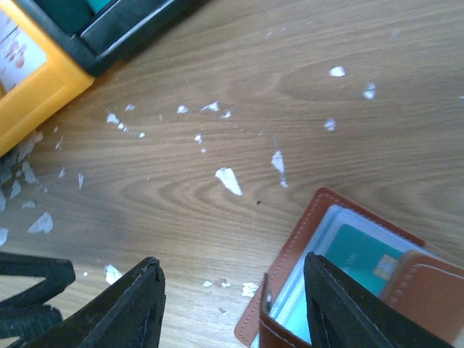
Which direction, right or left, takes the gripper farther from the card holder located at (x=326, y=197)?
left
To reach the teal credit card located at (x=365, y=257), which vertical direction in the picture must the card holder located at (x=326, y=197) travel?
down
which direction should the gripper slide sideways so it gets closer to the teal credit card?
right
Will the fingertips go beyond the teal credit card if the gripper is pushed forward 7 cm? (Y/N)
Y
